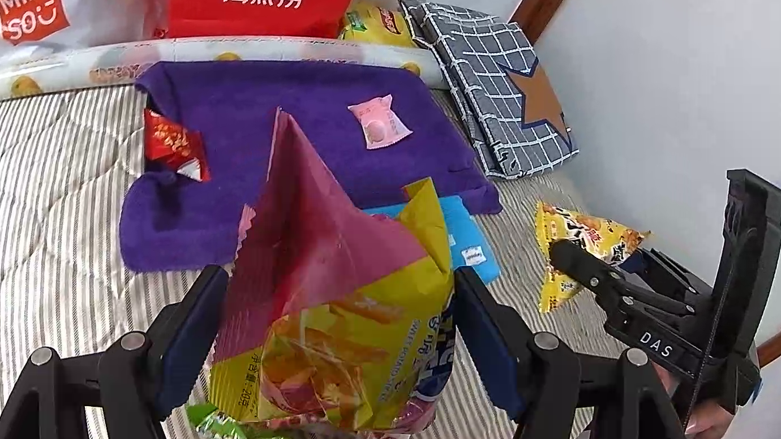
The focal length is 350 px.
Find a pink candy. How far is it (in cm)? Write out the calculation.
Position in the image: (383, 129)
Edges: (370, 99), (391, 144)
Size in pixels = √((391 - 370)² + (144 - 99)²) = 50 px
Actual size ≈ 5.8 cm
Distance from the camera = focal length · actual size / size in pixels = 350 · 5.8 / 50 = 40.6 cm
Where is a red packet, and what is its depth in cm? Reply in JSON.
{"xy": [170, 145], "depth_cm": 26.0}
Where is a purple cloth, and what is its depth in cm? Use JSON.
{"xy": [201, 209], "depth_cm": 27.7}
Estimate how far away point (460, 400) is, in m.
0.242
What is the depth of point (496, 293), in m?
0.323
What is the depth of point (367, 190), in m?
0.347
